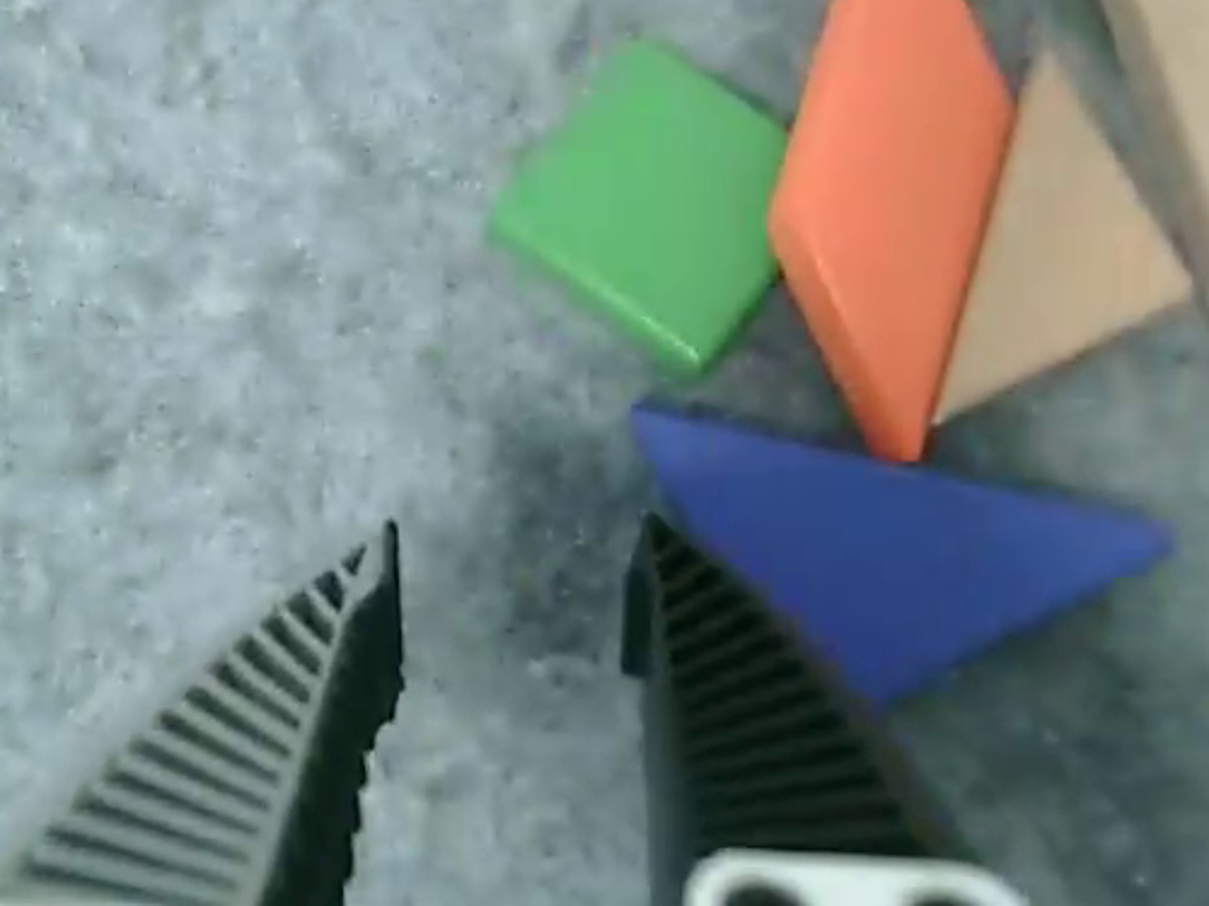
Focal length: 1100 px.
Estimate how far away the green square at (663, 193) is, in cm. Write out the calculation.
True size: about 3.2 cm
Endpoints: (564, 121), (775, 275)
Size in pixels = sqrt((775 - 564)^2 + (275 - 121)^2) = 261 px
Depth = focal length * true size / size in pixels = 1100 * 3.2 / 261 = 13.5 cm
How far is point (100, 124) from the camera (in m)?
0.166
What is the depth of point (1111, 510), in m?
0.127
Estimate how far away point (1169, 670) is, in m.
0.124
